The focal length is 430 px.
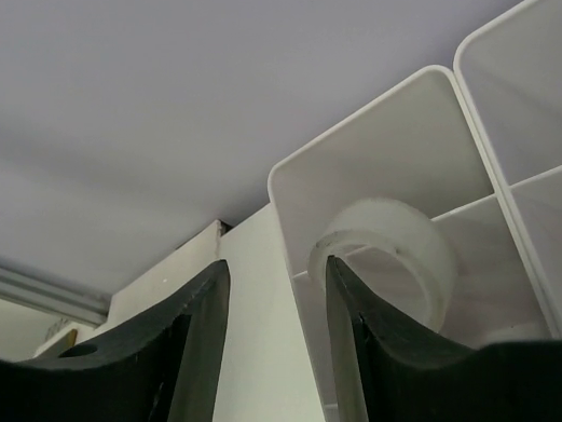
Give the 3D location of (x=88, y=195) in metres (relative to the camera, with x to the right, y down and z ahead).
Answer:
(-0.218, -0.017, 0.490)

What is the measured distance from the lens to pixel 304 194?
20.0cm

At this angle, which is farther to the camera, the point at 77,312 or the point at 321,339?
the point at 77,312

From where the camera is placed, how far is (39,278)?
54.3cm

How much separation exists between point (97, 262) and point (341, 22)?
1.401ft

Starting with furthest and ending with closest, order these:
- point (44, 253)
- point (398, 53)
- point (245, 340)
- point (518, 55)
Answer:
point (44, 253) > point (245, 340) > point (398, 53) > point (518, 55)

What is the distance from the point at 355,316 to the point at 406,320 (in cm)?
1.1

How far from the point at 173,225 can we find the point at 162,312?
44.9 cm

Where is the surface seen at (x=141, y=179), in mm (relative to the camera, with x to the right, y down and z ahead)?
(-154, -35, 478)

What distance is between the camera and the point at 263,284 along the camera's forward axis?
1.307ft

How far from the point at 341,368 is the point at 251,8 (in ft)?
0.99

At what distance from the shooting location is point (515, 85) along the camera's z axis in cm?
14.4

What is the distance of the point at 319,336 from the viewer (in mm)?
181

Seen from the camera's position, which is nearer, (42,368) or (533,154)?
(42,368)

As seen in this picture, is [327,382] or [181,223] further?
[181,223]

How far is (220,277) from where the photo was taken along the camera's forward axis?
0.13 meters

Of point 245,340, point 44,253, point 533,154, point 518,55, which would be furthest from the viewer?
point 44,253

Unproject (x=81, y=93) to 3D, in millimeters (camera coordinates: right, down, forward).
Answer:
(-184, -109, 396)

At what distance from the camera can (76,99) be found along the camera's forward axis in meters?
0.40

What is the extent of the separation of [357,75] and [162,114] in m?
0.19

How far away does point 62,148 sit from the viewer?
1.456 feet

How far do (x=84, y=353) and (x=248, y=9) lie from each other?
12.35 inches

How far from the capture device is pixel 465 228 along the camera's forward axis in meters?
0.14
